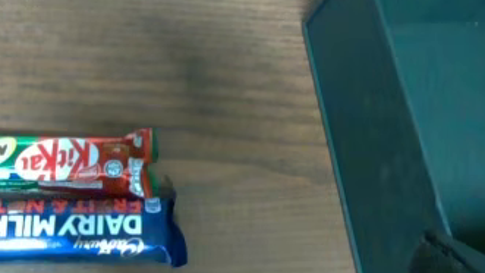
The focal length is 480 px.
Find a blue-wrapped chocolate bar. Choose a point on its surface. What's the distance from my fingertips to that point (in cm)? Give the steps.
Where the fingertips would meet: at (183, 255), depth ~ 9.5 cm
Blue-wrapped chocolate bar: at (104, 231), depth ~ 23.2 cm
Ahead = object depth - fingertip depth = 23.2 - 9.5 = 13.7 cm
Right of the fingertips ~ -4.0 cm
Down from the fingertips ~ 3.7 cm
Distance = sqrt(ahead**2 + right**2 + down**2) = sqrt(13.7**2 + (-4.0)**2 + 3.7**2) = 14.7 cm
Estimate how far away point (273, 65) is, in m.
0.308
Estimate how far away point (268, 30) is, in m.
0.319
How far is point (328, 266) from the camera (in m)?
0.261
